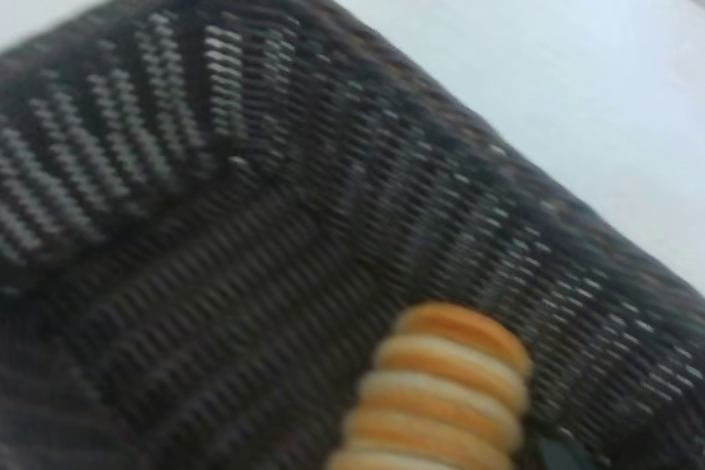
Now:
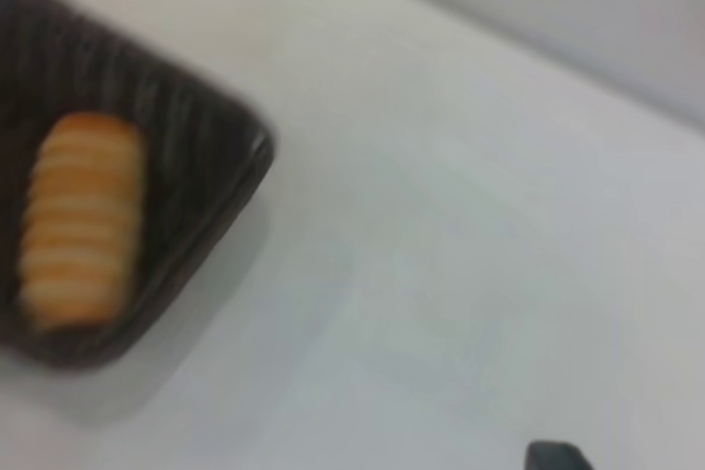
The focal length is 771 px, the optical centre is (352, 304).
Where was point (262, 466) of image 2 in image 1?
out of view
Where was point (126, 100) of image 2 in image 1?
[525, 298]
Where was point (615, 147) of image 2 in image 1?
out of view
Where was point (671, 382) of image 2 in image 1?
out of view
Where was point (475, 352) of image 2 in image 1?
out of view
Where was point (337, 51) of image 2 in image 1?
out of view
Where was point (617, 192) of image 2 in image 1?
out of view
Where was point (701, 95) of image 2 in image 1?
out of view
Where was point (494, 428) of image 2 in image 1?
out of view
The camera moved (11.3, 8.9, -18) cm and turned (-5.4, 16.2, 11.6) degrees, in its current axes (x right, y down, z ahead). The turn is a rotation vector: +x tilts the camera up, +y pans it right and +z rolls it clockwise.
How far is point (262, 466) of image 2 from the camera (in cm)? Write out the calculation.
Same point in image 1: out of view, so can't triangulate
Depth: about 45.3 cm
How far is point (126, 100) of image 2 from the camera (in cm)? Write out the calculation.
Same point in image 1: (525, 298)
Lens distortion: small
With the camera's turn undone = (525, 298) rotated by (5.4, -16.2, -11.6) degrees = (294, 214)
Disparity in x = 294 - 126 = 168 px
Pixels from centre = 294 - 352 = -58 px
Depth = (focal length * move right - pixels from centre * move ahead) / disparity = (771 * 11.3 - (-58) * (-18)) / 168 = (8712.3 - 1044) / 168 = 7668.3 / 168 = 45.6 cm
